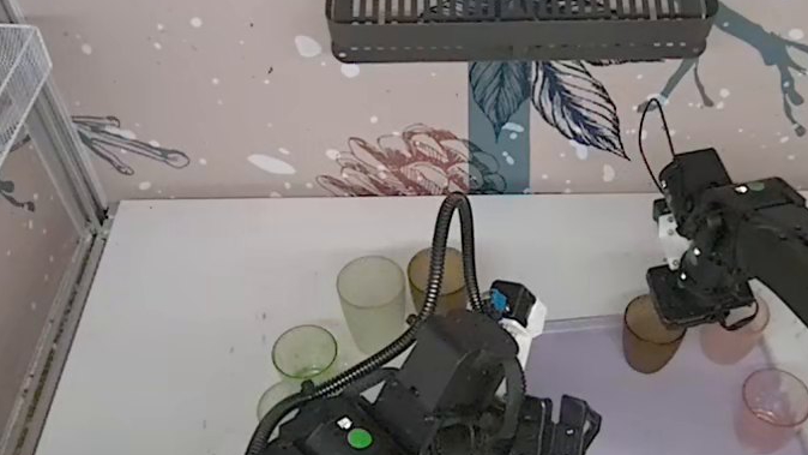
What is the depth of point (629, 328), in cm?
99.4
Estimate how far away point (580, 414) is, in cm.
67.1
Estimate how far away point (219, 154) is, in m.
1.204
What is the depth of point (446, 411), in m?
0.582
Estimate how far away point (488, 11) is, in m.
1.066
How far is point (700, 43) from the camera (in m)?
0.918
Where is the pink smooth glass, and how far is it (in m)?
(764, 423), 0.922 m
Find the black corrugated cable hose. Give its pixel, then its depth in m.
(411, 331), 0.586 m
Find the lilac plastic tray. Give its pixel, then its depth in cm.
(669, 441), 98.5 cm
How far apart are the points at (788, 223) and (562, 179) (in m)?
0.543
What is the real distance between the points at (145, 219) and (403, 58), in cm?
51.8
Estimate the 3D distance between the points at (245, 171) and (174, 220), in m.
0.124
